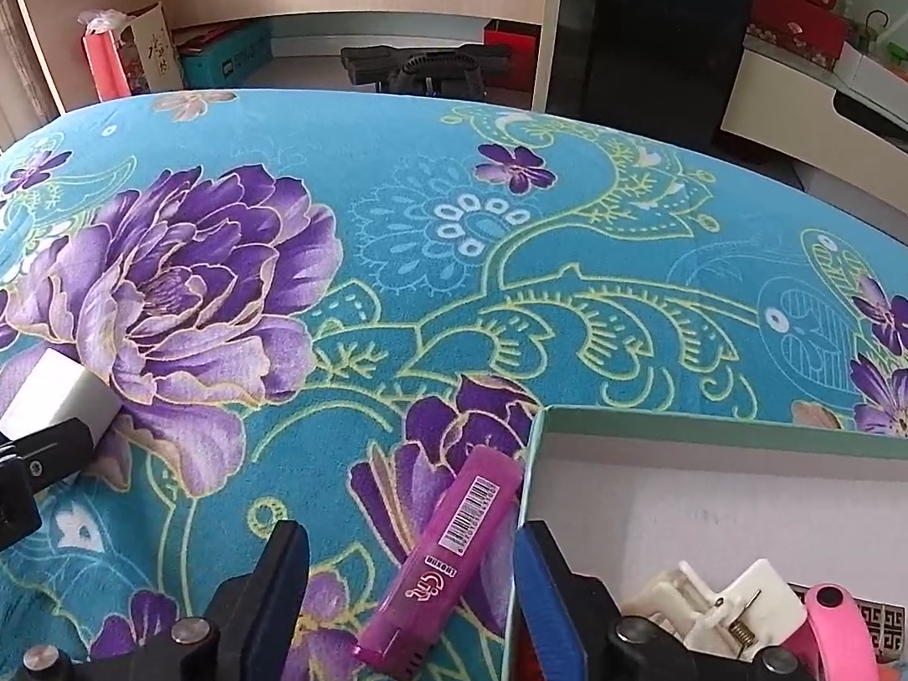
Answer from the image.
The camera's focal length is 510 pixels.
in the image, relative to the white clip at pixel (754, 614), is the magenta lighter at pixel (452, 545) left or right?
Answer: left
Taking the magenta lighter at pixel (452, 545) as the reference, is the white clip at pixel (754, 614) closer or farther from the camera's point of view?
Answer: closer
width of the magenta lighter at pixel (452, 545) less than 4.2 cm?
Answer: Yep
